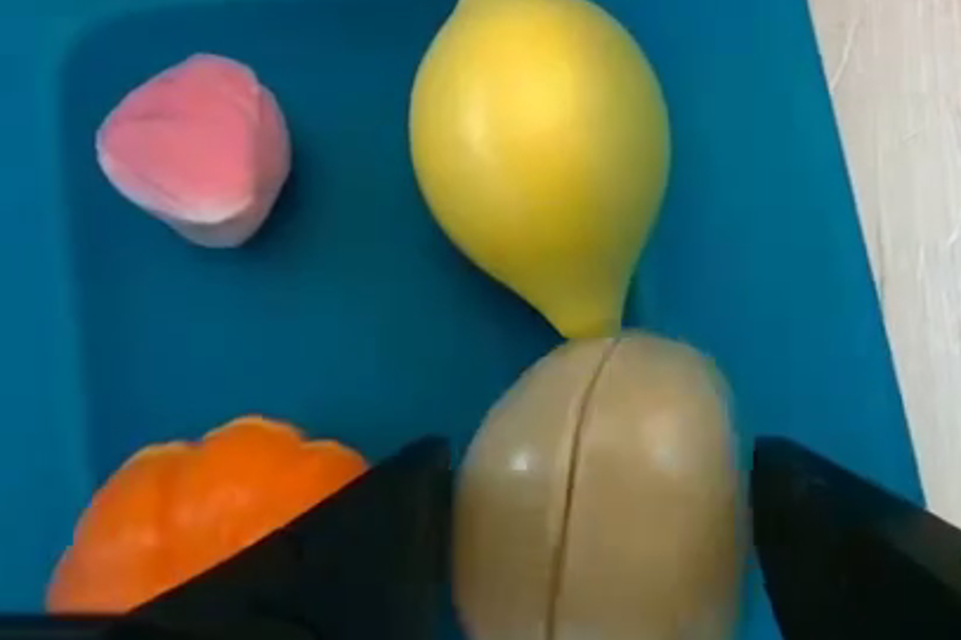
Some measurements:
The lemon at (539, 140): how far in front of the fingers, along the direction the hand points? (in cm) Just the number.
2.0
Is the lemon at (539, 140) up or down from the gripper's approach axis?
up
